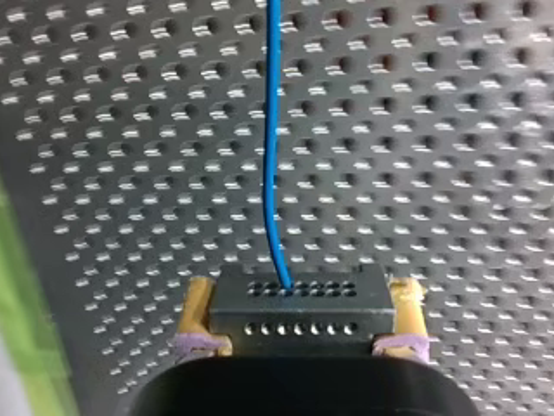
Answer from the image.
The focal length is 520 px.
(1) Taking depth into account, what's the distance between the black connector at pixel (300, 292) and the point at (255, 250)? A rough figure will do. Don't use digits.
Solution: nineteen centimetres
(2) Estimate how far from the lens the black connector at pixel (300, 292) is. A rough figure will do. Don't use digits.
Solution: twelve centimetres
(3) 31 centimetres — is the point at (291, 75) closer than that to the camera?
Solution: yes
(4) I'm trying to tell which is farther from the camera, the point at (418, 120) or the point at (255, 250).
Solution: the point at (255, 250)
